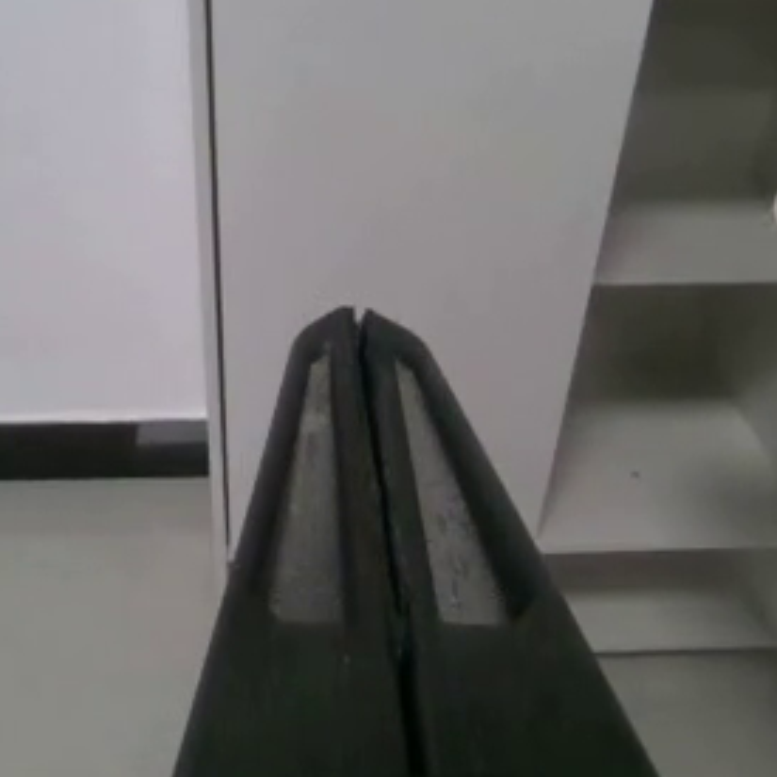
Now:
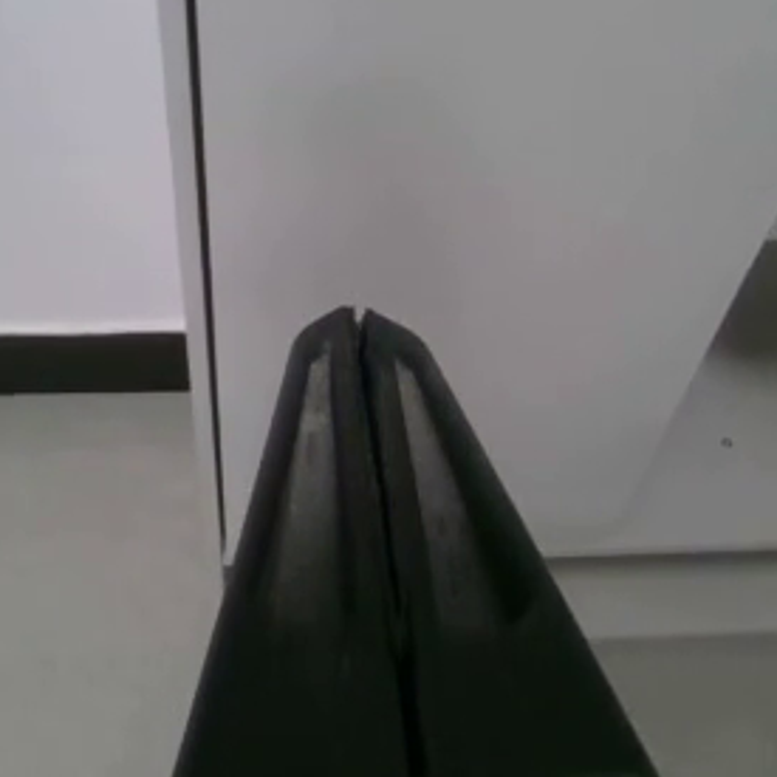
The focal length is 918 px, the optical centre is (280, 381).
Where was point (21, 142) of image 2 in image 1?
[79, 259]
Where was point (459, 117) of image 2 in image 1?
[386, 182]
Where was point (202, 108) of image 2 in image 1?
[229, 176]
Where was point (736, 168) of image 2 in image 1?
[566, 217]
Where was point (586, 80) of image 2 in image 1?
[462, 158]
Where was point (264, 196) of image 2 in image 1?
[267, 235]
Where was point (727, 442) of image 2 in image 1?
[628, 474]
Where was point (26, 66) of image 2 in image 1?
[88, 201]
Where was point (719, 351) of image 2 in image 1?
[620, 413]
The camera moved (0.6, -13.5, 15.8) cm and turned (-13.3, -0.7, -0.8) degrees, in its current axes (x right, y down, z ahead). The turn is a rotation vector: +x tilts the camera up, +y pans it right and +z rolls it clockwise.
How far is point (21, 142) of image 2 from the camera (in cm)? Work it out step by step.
Same point in image 1: (79, 259)
Lens distortion: small
Without the rotation = (79, 259) rotated by (13.3, 0.7, 0.8) degrees = (82, 29)
Parallax in y = 29 - 142 = -113 px
Pixels from centre = 29 - 381 = -352 px
Depth = (focal length * move down - pixels from centre * move ahead) / parallax = (918 * (-13.5) - (-352) * 15.8) / (-113) = (-12393 - (-5561.6)) / (-113) = -6831.4 / (-113) = 60.5 cm
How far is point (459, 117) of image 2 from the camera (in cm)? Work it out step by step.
Same point in image 1: (386, 182)
Lens distortion: small
Without the rotation = (386, 182) rotated by (13.3, 0.7, 0.8) degrees = (411, -56)
Parallax in y = -56 - 117 = -173 px
Pixels from centre = -56 - 381 = -437 px
Depth = (focal length * move down - pixels from centre * move ahead) / parallax = (918 * (-13.5) - (-437) * 15.8) / (-173) = (-12393 - (-6904.6)) / (-173) = -5488.4 / (-173) = 31.7 cm
